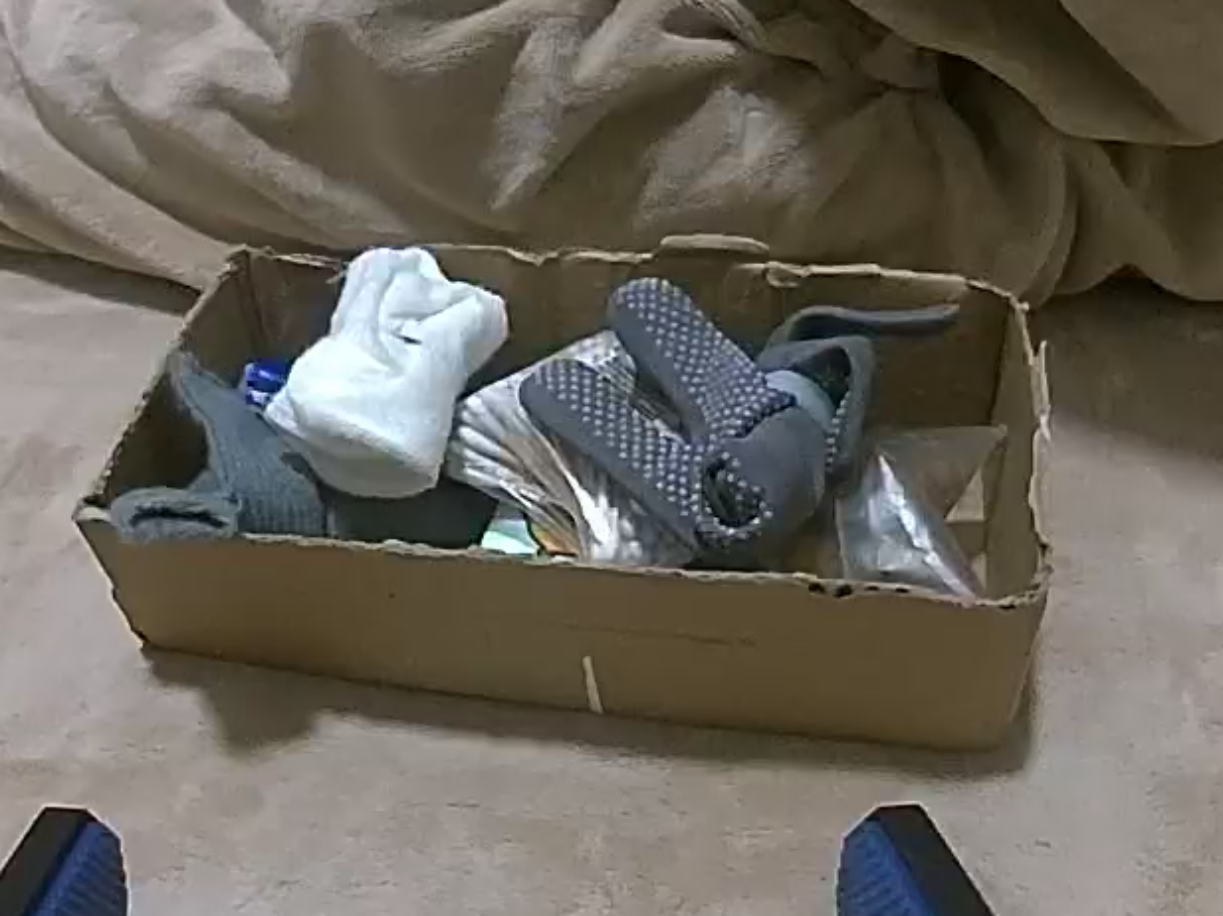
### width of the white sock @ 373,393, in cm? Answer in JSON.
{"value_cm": 4}

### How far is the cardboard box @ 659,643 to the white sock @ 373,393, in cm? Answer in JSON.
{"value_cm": 10}

